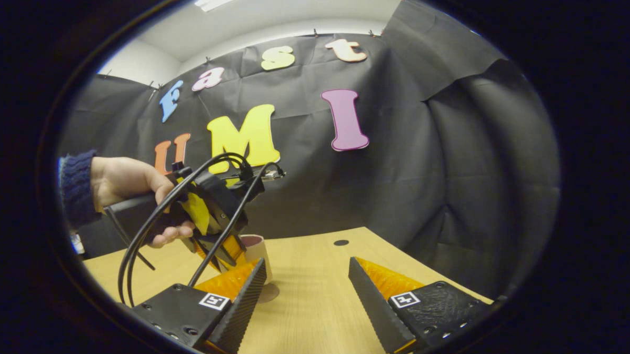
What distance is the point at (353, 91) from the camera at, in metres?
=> 0.610 m
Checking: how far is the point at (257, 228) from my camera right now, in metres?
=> 0.679 m
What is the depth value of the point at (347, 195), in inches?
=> 26.1 in
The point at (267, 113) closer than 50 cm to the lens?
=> no
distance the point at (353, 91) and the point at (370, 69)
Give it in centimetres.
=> 22.5 cm
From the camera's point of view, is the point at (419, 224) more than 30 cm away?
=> yes
